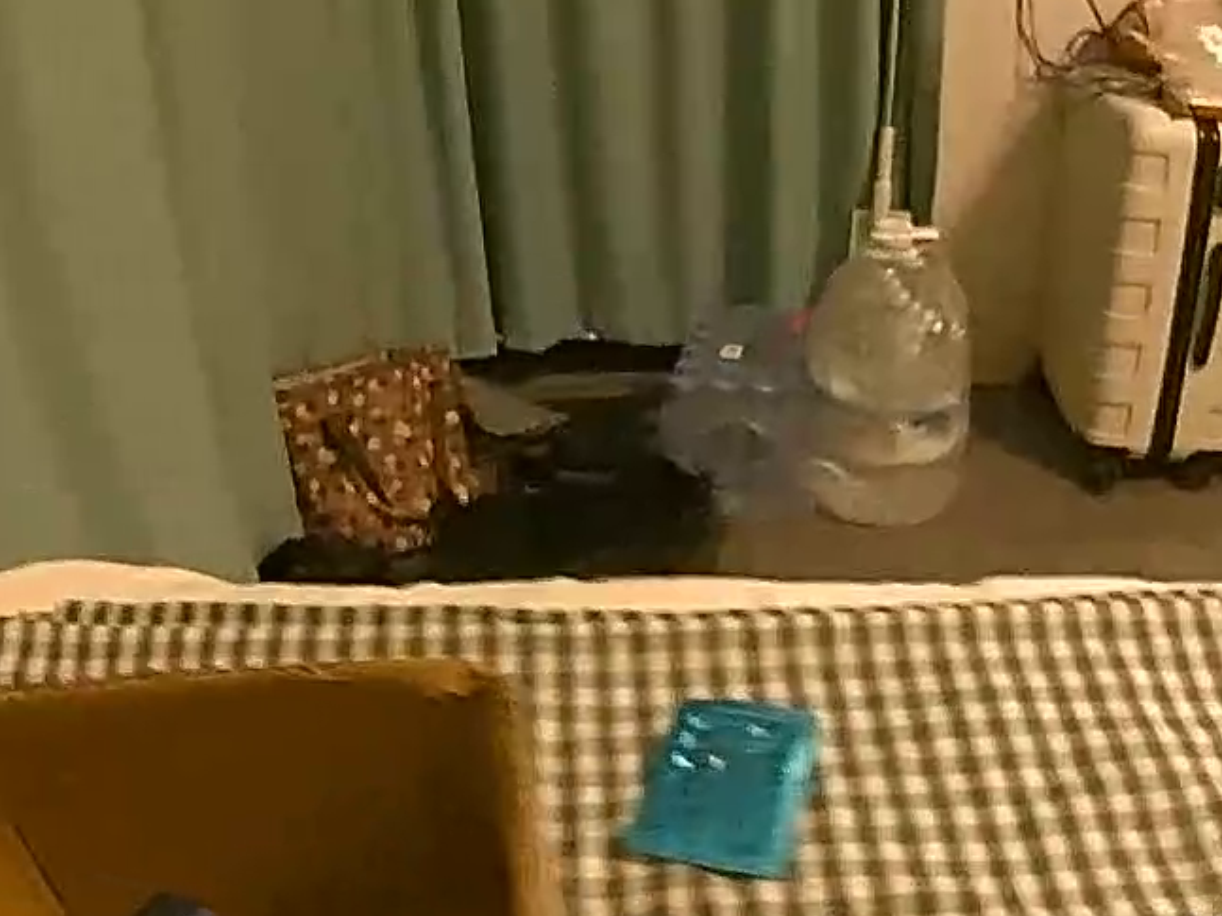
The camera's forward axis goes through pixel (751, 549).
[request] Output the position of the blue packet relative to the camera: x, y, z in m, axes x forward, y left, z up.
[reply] (0.504, -0.007, -0.092)
